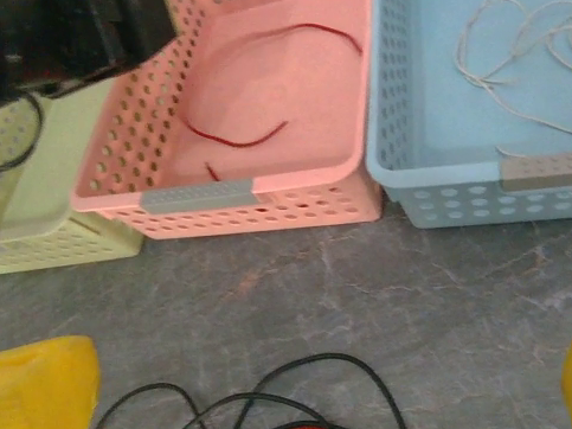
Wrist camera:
Q: Which side of centre, right or left, is the only one the part of the blue basket at x=436, y=128 is absent from?
A: left
Q: If the arm reached for the image centre instead of the blue basket at x=436, y=128, which way would it be off from the blue basket at x=436, y=128, left or right?
A: left
